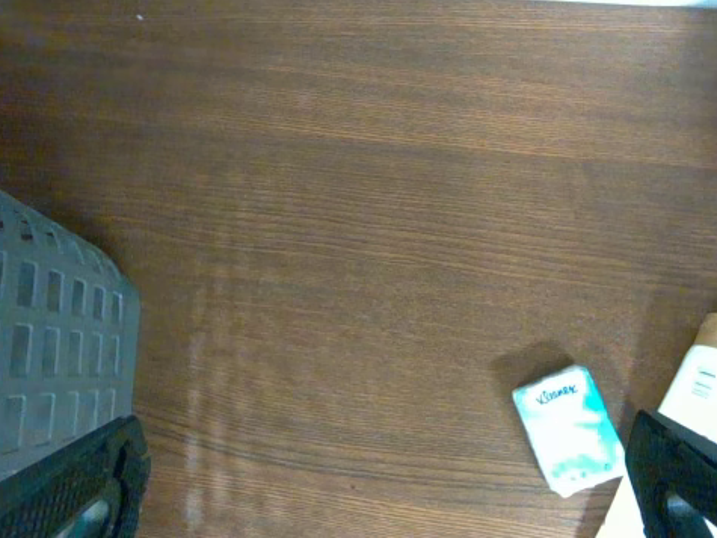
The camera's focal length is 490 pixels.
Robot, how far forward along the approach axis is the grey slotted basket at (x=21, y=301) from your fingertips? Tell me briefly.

Roughly 153 millimeters.

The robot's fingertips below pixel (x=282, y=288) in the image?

Yes.

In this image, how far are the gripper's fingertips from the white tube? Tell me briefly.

Approximately 313 millimeters.

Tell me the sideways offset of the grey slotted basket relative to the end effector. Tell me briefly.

197 millimeters left or so.

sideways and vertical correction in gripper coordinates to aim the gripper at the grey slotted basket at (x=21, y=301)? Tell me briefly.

Shift 197 millimeters left and 58 millimeters down.

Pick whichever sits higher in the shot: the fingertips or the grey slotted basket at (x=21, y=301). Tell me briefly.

In the shot, the grey slotted basket at (x=21, y=301) appears higher than the fingertips.

